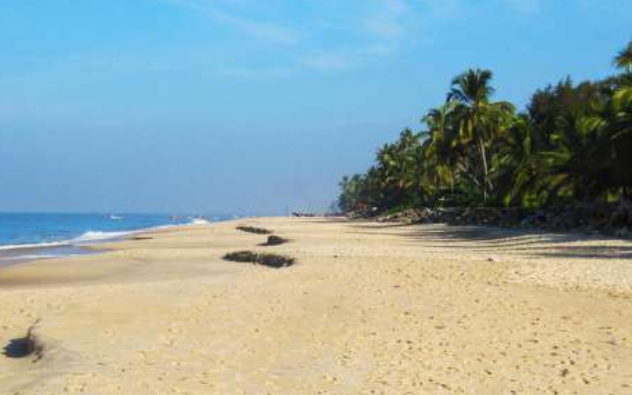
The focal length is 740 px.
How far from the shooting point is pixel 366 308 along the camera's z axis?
11603mm

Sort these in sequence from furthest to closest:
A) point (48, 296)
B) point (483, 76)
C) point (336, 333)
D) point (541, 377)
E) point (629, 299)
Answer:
point (483, 76)
point (48, 296)
point (629, 299)
point (336, 333)
point (541, 377)

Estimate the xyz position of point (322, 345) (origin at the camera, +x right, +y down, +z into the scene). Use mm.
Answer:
(76, 1806, 8905)

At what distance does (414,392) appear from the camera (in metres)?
6.68

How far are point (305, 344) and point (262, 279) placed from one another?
7699 mm

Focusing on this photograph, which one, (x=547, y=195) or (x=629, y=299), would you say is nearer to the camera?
(x=629, y=299)

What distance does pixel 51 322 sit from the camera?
11.0 m

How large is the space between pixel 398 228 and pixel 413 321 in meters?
38.7

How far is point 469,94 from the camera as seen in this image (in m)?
52.5

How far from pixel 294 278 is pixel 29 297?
5616 millimetres

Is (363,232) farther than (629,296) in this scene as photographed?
Yes

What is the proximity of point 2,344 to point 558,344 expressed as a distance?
24.5 ft

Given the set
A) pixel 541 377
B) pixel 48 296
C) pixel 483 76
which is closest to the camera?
pixel 541 377

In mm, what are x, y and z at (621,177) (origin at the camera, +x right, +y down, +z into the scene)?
(14221, -914, 34527)

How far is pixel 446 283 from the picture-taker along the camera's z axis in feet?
47.1

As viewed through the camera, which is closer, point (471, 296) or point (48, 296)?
point (471, 296)

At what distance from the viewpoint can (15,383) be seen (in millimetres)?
7712

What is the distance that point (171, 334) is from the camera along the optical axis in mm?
9873

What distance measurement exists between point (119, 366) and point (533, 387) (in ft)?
14.3

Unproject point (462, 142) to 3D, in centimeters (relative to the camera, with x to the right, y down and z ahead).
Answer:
(1069, -394, 5403)

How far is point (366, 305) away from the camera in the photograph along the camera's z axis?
38.9ft

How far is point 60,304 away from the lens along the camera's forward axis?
13677mm

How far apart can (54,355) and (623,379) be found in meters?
6.27
